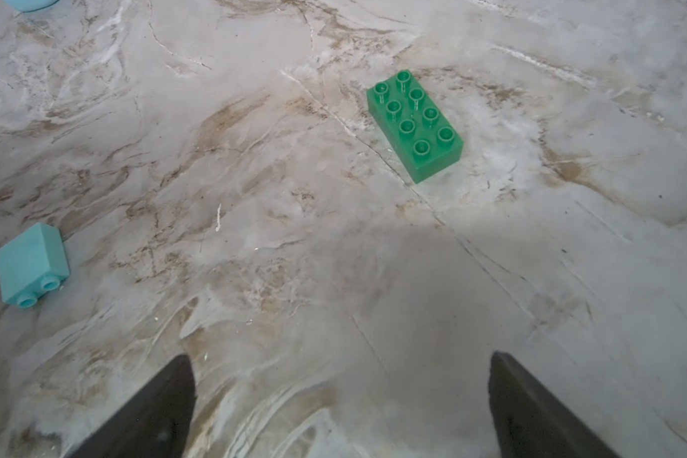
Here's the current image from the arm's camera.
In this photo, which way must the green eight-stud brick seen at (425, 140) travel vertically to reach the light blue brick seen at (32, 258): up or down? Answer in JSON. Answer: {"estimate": "down"}
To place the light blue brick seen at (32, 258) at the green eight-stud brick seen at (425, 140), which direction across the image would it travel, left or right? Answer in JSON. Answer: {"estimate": "right"}
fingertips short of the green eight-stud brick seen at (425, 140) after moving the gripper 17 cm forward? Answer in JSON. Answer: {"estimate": false}
